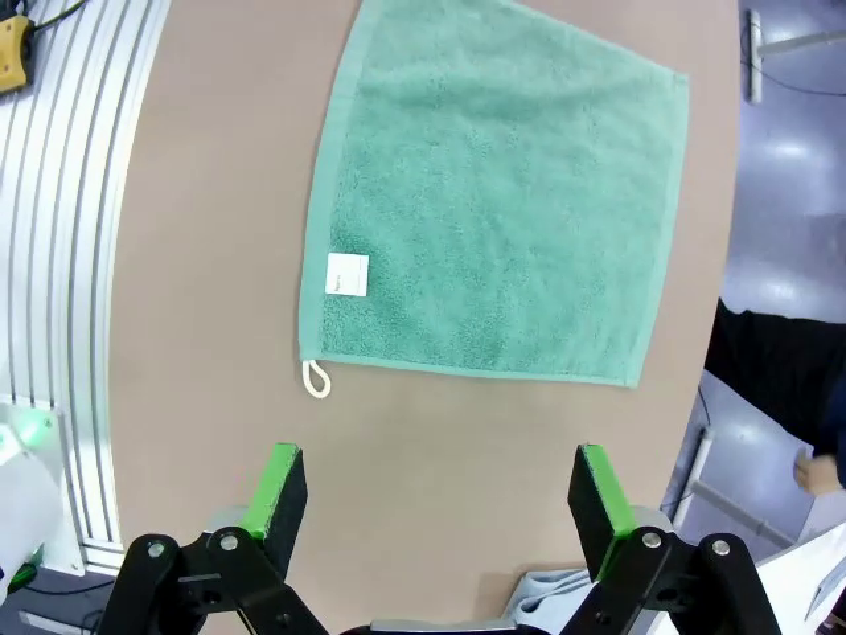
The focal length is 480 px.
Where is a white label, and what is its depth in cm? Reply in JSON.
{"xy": [348, 267], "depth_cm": 36.1}
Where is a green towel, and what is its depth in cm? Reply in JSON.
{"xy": [500, 158], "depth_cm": 37.6}
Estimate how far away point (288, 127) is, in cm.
32.8
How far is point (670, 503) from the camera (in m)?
1.80
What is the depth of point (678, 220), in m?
0.44
